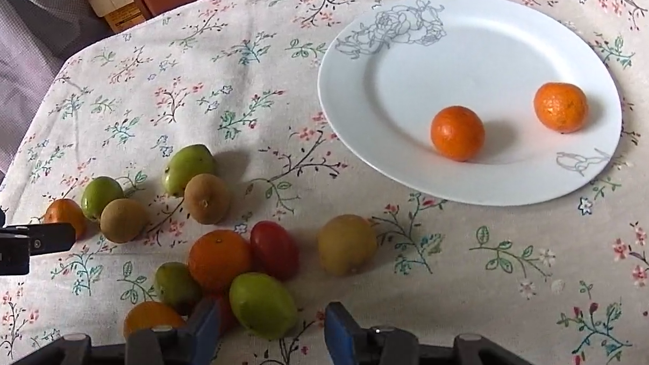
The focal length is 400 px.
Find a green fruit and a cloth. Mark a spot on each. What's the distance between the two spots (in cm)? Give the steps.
Green fruit: at (263, 304), depth ~ 14.9 cm
Cloth: at (516, 285), depth ~ 16.2 cm
Offset in the image plane ~ 12.0 cm
Depth offset = 16.2 - 14.9 = 1.3 cm
Distance = sqrt(offset in the image plane**2 + depth offset**2) = sqrt(12.0**2 + 1.3**2) = 12.1 cm
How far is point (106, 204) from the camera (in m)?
0.254
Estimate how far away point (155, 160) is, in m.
0.288
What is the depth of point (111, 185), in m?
0.259
